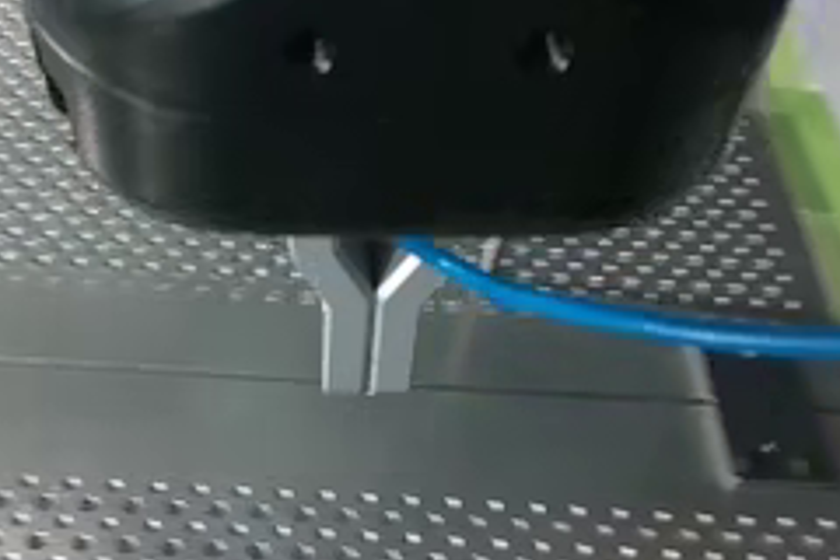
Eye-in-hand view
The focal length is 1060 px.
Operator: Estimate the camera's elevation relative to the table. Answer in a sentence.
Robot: The camera is 43.9 centimetres above the table.
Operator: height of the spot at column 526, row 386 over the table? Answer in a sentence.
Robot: Measured up from the table, the spot at column 526, row 386 is at 0.0 centimetres.
